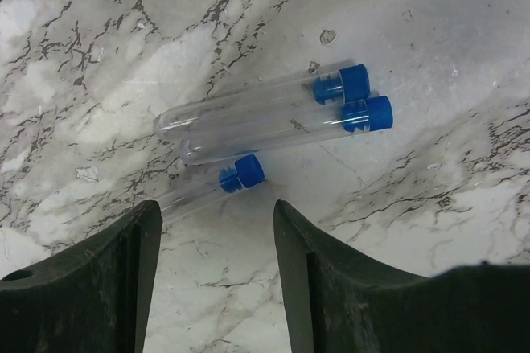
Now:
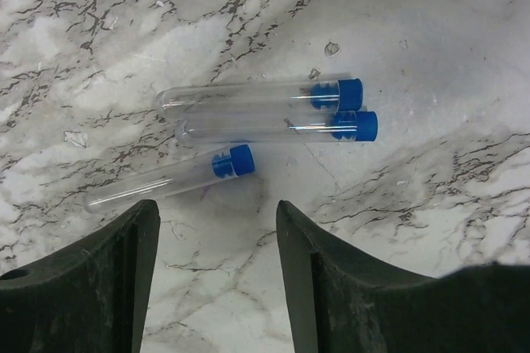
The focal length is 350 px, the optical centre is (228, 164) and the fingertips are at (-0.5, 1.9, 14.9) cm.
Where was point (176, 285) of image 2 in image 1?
[212, 303]
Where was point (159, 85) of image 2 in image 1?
[156, 108]
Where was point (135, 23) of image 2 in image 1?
[121, 50]
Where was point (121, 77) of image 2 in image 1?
[117, 107]
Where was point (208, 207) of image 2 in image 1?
[228, 221]
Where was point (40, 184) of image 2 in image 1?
[63, 222]
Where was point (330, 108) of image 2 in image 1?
[336, 101]
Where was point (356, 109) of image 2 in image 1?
[365, 97]
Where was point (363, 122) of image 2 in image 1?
[375, 110]
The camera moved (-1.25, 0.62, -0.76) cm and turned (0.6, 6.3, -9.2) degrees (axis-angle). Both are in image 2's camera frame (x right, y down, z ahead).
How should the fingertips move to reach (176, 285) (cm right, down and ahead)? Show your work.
Match in image 1: (212, 303)
Lens distortion: small
With the camera's turn undone = (212, 303) rotated by (-0.6, -6.3, 9.2) degrees = (150, 302)
Disparity in x = 150 - 176 = -26 px
Pixels from centre = 150 - 228 = -78 px
Depth = (focal length · move right - pixels from centre · move ahead) / disparity = (350 · (-1.25) - (-78) · (-0.76)) / (-26) = (-437.5 - 59.28) / (-26) = -496.78 / (-26) = 19.1 cm
Right of the camera = (x - centre x) · depth / focal length = (176 - 228) · 19.1 / 350 = -2.8 cm
Down from the camera = (y - centre y) · depth / focal length = (285 - 164) · 19.1 / 350 = 6.6 cm
From the fingertips = (right, down, depth) - fingertips = (-2.8, 6.6, 19.1) - (-0.5, 1.9, 14.9) = (-2.3, 4.7, 4.2) cm
Is that point where the fingertips would close? no
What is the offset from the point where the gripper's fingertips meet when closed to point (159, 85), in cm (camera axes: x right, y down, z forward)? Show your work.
Match in image 1: (156, 108)
Lens distortion: small
With the camera's turn undone = (156, 108) rotated by (-0.6, -6.3, 9.2) degrees = (125, 96)
Disparity in x = 125 - 159 = -34 px
Pixels from centre = 125 - 228 = -103 px
Depth = (focal length · move right - pixels from centre · move ahead) / disparity = (350 · (-1.25) - (-103) · (-0.76)) / (-34) = (-437.5 - 78.28) / (-34) = -515.78 / (-34) = 15.2 cm
Right of the camera = (x - centre x) · depth / focal length = (159 - 228) · 15.2 / 350 = -3.0 cm
Down from the camera = (y - centre y) · depth / focal length = (85 - 164) · 15.2 / 350 = -3.4 cm
From the fingertips = (right, down, depth) - fingertips = (-3.0, -3.4, 15.2) - (-0.5, 1.9, 14.9) = (-2.5, -5.3, 0.3) cm
Is that point where the fingertips would close? no
